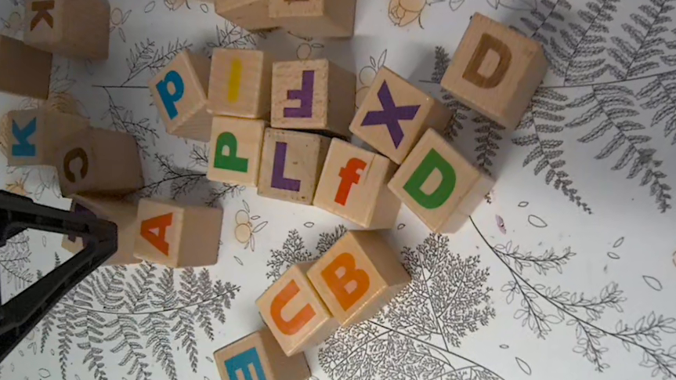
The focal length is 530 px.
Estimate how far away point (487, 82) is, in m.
0.21
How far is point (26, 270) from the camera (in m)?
0.34
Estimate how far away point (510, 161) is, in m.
0.23
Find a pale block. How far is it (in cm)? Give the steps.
Location: (439, 186)
Edges: (415, 213), (463, 157)
Span in pixels = sqrt((463 - 415)**2 + (213 - 157)**2) = 74 px
Actual span ~ 2.9 cm
Distance from the camera = focal length * actual span / span in pixels = 530 * 2.9 / 74 = 20.8 cm
